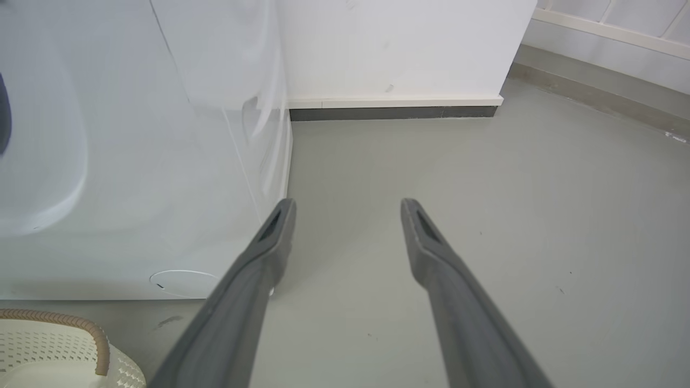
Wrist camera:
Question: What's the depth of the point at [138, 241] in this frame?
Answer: 307 millimetres

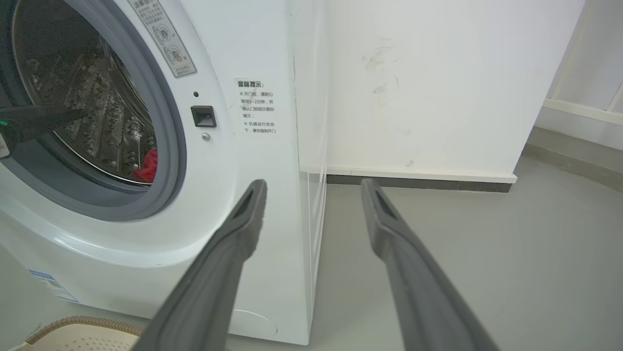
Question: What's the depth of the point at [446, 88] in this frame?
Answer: 731 millimetres

